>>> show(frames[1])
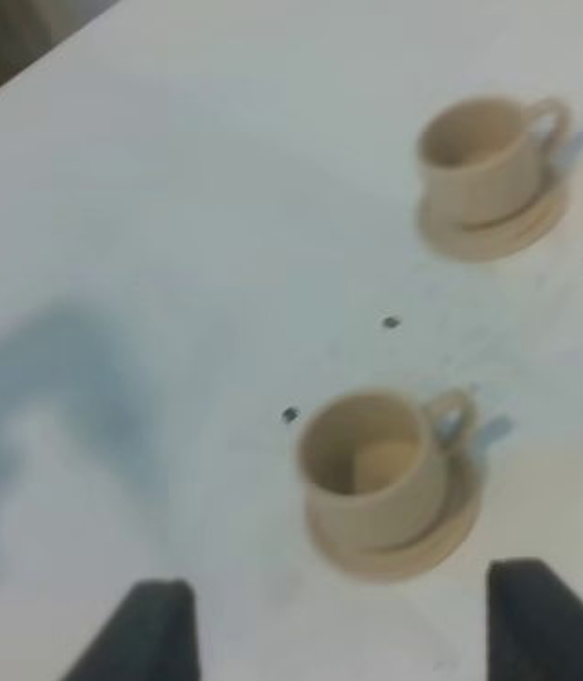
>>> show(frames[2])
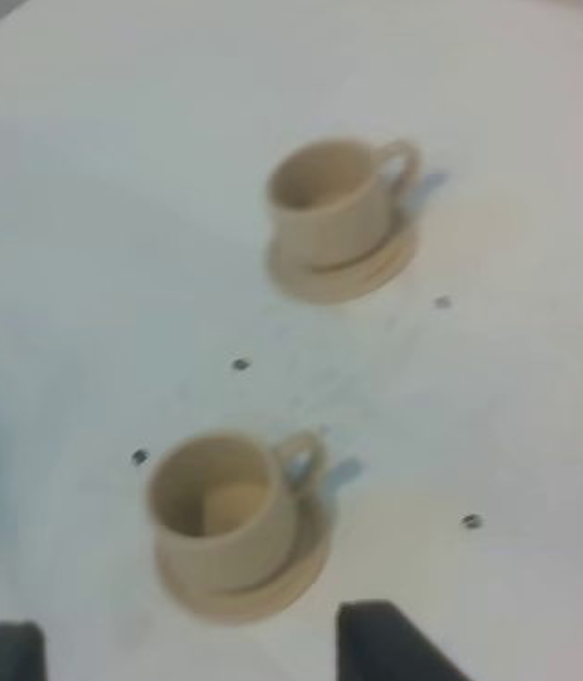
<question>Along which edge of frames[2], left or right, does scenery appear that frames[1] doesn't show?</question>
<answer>right</answer>
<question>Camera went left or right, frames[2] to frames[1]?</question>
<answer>left</answer>
